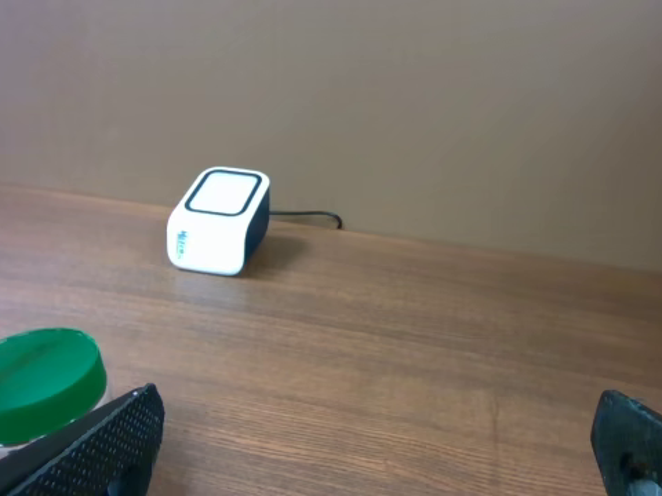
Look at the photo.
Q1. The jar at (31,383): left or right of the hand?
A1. left

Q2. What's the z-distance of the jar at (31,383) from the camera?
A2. 0.224m

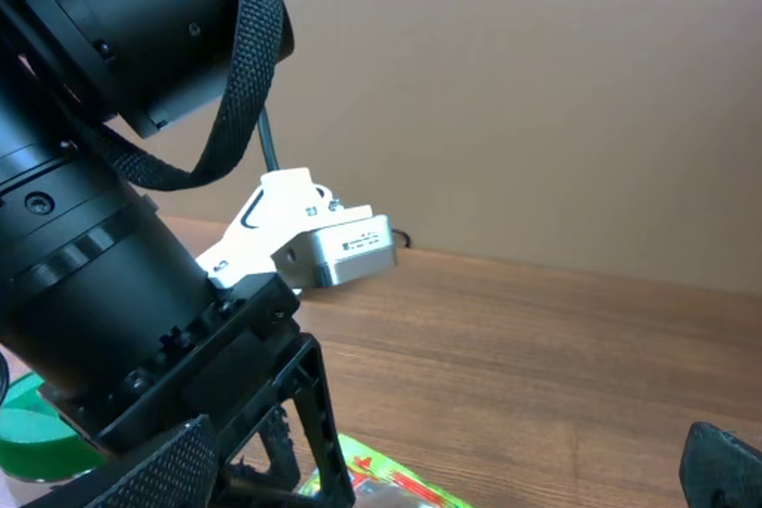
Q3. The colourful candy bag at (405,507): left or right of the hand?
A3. left

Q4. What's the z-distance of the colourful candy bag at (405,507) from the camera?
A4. 0.267m

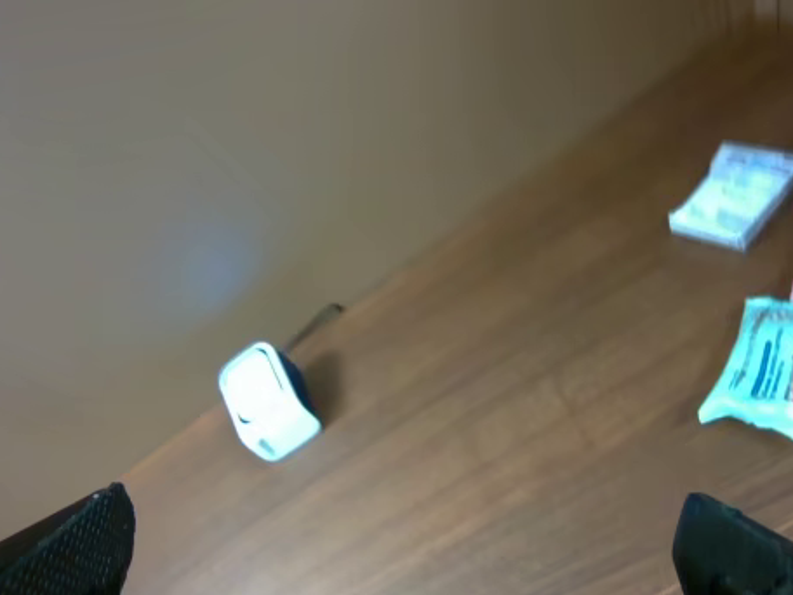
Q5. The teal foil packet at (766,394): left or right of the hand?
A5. right

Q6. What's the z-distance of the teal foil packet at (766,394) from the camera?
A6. 0.431m

